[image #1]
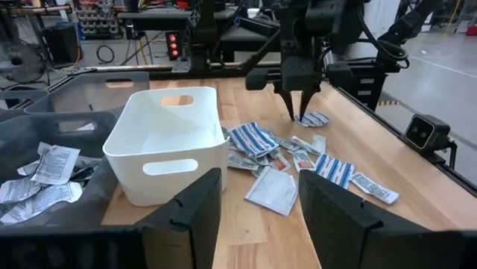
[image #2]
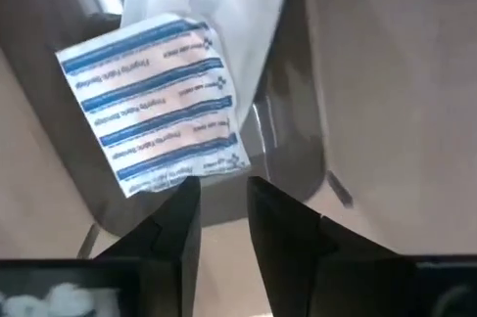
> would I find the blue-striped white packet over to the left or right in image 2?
Left
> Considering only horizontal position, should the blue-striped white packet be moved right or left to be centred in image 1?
Left
